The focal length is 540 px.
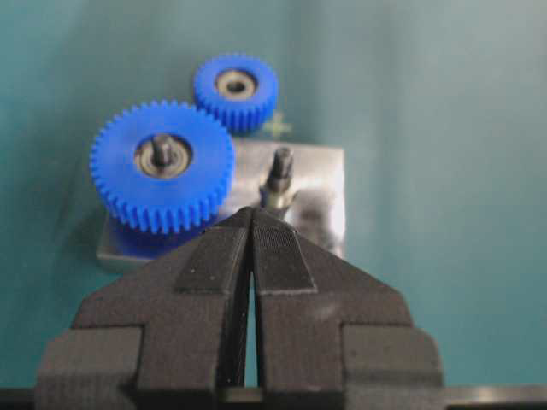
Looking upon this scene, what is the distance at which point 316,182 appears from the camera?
36.0 cm

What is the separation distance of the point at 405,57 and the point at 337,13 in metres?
0.07

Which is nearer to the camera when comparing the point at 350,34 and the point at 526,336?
the point at 526,336

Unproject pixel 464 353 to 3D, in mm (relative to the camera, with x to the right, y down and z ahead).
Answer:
(120, 91, 324)

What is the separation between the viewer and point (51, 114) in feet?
1.30

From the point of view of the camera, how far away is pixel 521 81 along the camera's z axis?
0.45 meters

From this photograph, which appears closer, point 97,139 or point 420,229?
point 97,139

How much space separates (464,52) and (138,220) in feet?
1.07

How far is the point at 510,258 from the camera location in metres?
0.36

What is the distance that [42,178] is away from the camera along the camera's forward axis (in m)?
0.37

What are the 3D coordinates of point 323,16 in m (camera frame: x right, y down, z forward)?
(0.052, -0.162, 0.475)

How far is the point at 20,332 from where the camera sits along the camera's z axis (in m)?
0.31

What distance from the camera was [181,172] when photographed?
0.31m

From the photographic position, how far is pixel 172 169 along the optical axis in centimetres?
30.7

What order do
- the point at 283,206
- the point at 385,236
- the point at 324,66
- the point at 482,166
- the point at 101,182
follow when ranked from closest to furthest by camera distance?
the point at 101,182, the point at 283,206, the point at 385,236, the point at 482,166, the point at 324,66

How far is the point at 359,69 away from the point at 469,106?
92 mm

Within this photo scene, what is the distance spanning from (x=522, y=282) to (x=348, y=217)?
0.392 ft

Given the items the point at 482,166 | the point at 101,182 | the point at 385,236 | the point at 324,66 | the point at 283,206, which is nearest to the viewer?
the point at 101,182

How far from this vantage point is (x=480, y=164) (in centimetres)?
40.0

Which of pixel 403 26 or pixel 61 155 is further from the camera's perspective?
pixel 403 26

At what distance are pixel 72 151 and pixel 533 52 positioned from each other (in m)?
0.39

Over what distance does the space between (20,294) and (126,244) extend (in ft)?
0.23

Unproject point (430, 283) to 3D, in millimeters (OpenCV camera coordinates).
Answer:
(106, 52, 347)
